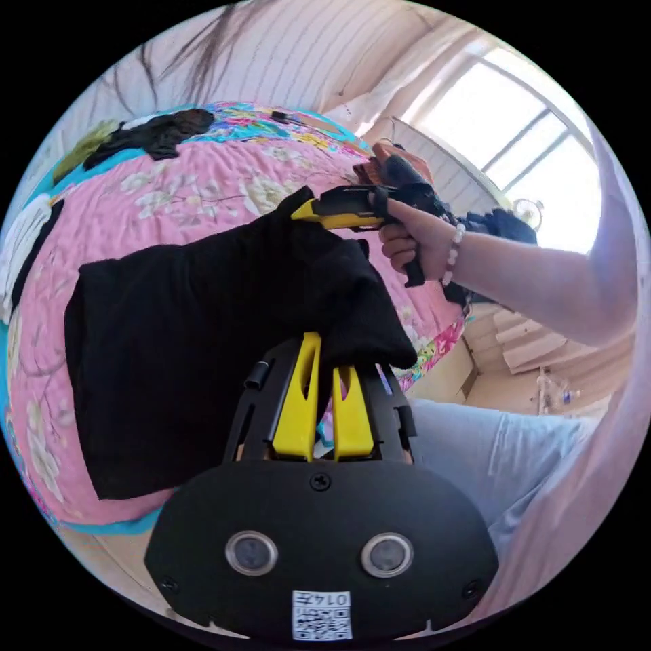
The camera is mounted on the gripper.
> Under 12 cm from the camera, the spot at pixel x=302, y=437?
yes
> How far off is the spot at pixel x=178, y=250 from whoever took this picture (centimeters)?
23 cm
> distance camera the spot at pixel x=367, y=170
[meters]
0.51 m
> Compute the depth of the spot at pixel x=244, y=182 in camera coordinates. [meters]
0.37 m
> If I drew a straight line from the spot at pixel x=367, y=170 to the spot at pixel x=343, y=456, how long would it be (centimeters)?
77 cm
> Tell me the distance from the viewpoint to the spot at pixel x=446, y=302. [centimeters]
55 cm
